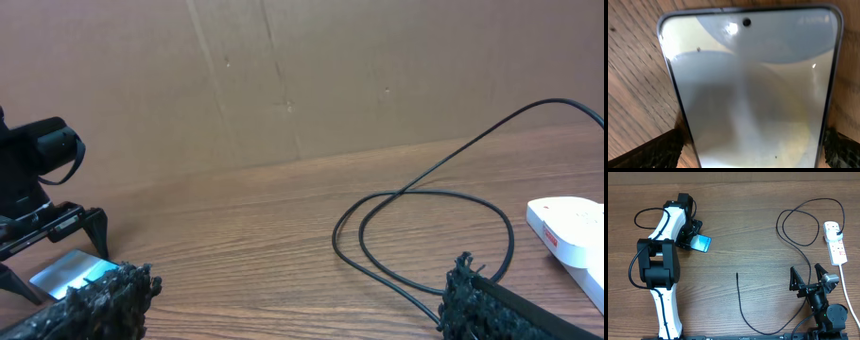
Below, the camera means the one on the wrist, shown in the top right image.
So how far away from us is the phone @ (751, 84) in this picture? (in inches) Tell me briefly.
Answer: About 2.8 in from the camera.
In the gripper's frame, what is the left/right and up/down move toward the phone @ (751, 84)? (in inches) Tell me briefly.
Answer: Approximately 0.0 in left and 1.6 in up.
